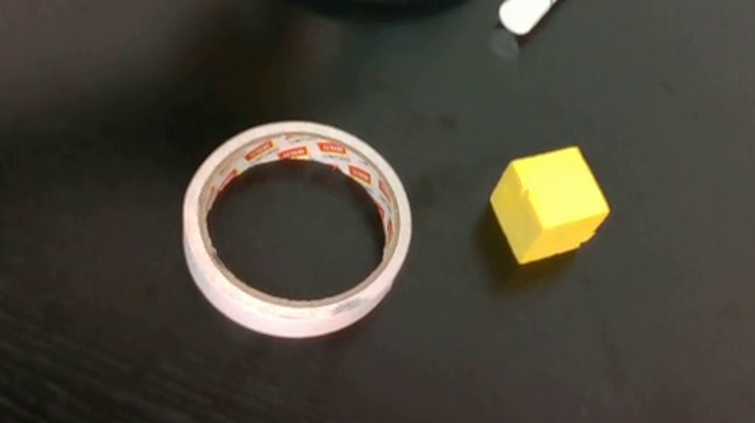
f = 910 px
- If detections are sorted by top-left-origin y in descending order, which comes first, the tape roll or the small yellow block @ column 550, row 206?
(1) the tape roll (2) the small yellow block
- 1
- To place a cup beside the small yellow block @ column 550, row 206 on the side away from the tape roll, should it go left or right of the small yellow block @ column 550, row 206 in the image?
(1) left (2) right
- 2
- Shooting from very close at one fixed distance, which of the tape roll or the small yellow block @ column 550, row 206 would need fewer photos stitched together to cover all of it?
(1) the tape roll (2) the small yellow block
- 2
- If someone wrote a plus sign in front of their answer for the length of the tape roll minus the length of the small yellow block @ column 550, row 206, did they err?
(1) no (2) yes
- 1
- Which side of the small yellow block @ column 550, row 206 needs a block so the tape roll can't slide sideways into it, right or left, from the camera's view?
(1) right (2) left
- 2
